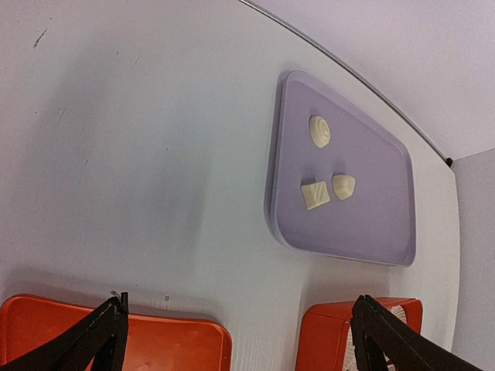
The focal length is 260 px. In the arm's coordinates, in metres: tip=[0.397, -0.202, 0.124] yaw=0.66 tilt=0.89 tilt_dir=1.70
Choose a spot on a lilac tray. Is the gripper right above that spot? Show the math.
Lilac tray: at (366, 227)
Where the gripper would land: (161, 285)
Offset right in the image: about 0.262 m
Offset up in the image: about 0.056 m
Image right, in the arm's axes = (cos(yaw), sin(yaw)) = (cos(0.66), sin(0.66)) = (0.790, 0.613)
Image up, in the arm's axes = (-sin(yaw), cos(yaw)) = (-0.613, 0.790)
Move = offset right * image right + offset up * image up = 0.262 * (0.790, 0.613) + 0.056 * (-0.613, 0.790) = (0.173, 0.205) m
New position = tip + move = (0.397, -0.202) + (0.173, 0.205) = (0.570, 0.003) m
Length of the move = sqrt(0.173^2 + 0.205^2) = 0.268 m
Lined up (within 0.02 m)? 0.268 >= 0.02, so no
